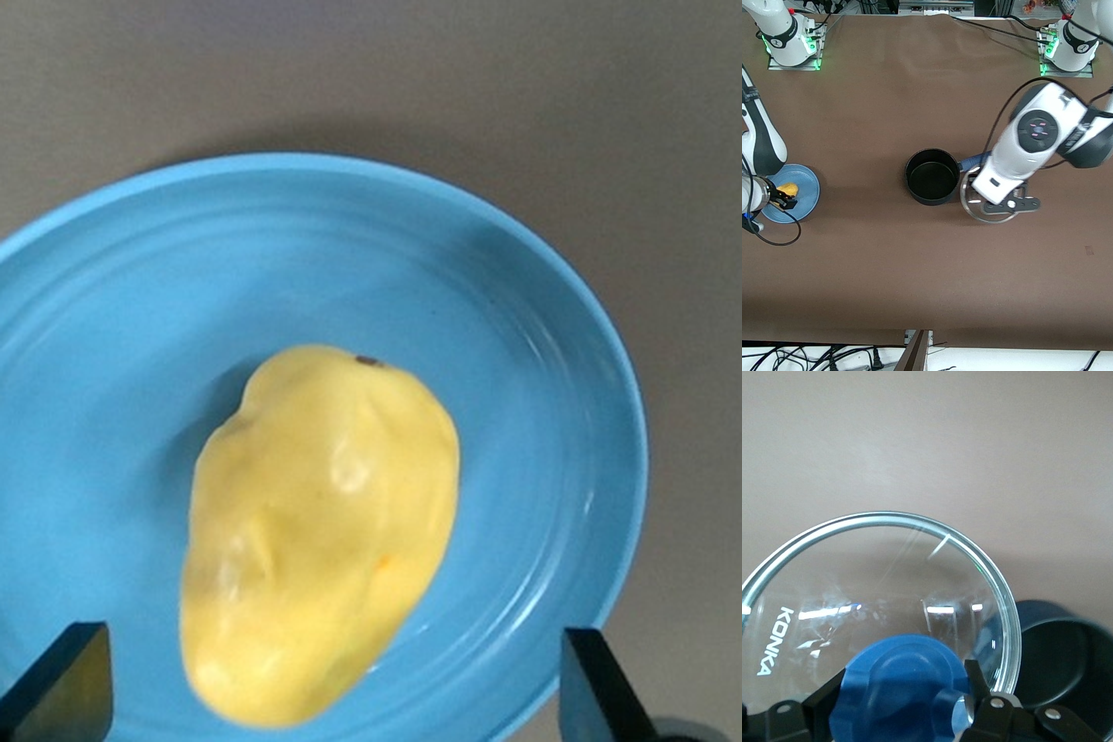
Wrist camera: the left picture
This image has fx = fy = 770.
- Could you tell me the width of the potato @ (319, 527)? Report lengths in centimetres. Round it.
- roughly 6 centimetres
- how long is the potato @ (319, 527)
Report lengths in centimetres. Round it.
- roughly 9 centimetres
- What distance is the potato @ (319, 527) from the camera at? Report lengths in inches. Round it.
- roughly 6 inches
